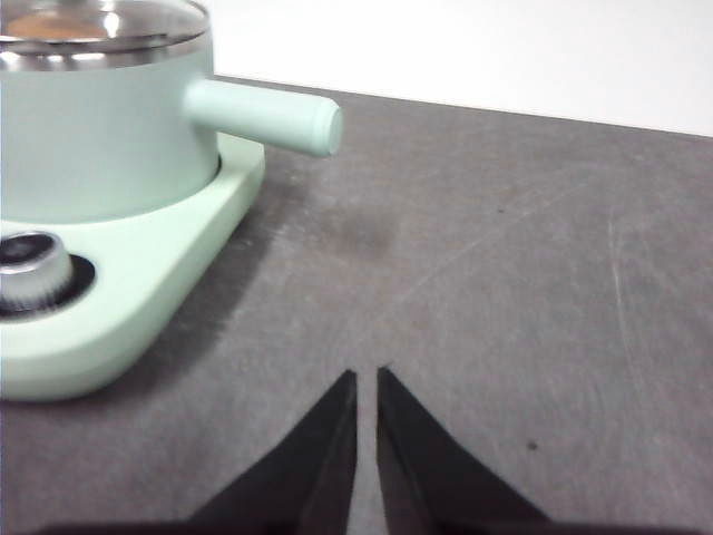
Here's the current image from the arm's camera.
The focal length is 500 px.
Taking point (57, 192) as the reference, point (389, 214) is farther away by 168 millimetres.
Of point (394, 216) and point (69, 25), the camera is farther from point (394, 216).
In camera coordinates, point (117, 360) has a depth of 221 millimetres.
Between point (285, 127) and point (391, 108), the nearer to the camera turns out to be point (285, 127).
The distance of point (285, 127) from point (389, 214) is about 174 millimetres.
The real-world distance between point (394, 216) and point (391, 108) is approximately 286 millimetres.
